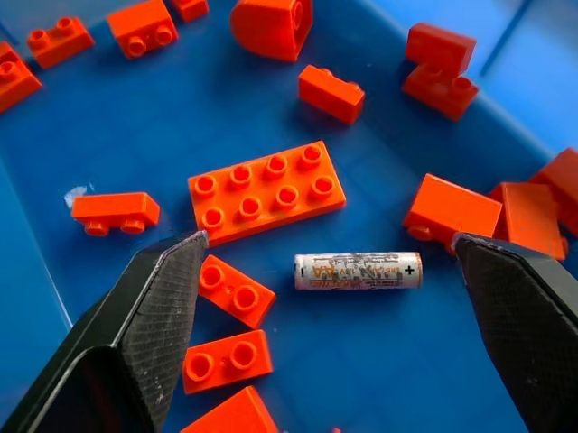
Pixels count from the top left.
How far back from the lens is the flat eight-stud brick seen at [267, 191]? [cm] 15.5 cm
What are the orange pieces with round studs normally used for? They are snapped together to build toy structures.
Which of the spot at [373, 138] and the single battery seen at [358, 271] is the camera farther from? the spot at [373, 138]
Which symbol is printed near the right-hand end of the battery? A plus sign is printed there.
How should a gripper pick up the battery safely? Gently around the middle, without crushing it
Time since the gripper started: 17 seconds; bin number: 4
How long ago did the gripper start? 17 seconds ago
